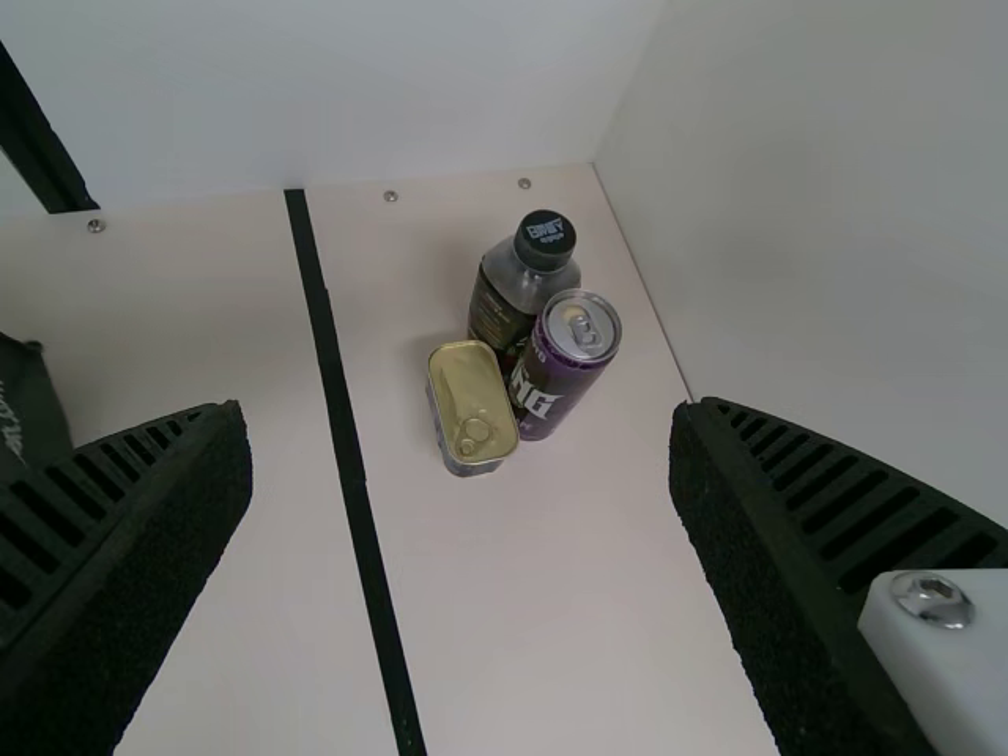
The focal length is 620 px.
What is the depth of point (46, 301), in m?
0.493
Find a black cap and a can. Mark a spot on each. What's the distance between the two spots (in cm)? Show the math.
Black cap: at (544, 240), depth ≈ 40.9 cm
Can: at (572, 345), depth ≈ 39.7 cm
Gap in the image plane ≈ 7.2 cm
Depth gap = 40.9 - 39.7 = 1.2 cm
Straight-line distance = √(gap in the image plane² + depth gap²) = √(7.2² + 1.2²) = 7.3 cm
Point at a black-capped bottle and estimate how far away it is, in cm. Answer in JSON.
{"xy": [529, 266], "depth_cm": 42.0}
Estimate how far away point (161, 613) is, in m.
0.079
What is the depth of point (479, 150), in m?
0.611
